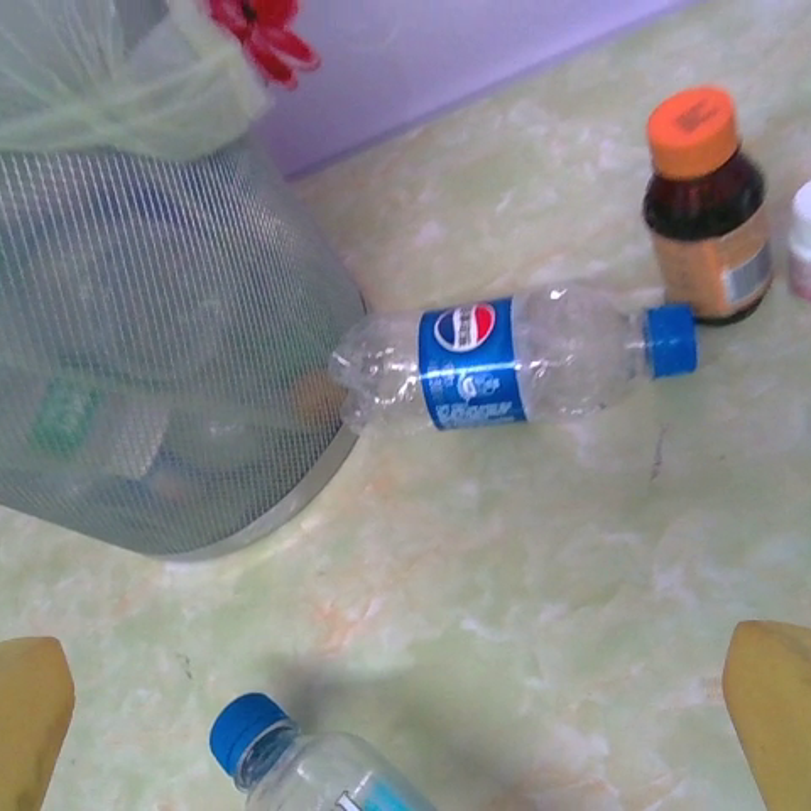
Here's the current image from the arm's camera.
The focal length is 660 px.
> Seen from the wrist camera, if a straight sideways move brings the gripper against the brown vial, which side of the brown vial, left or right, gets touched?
left
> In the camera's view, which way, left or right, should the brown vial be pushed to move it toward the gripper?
left
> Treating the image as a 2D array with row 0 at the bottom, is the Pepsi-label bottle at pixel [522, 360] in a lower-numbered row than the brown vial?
yes
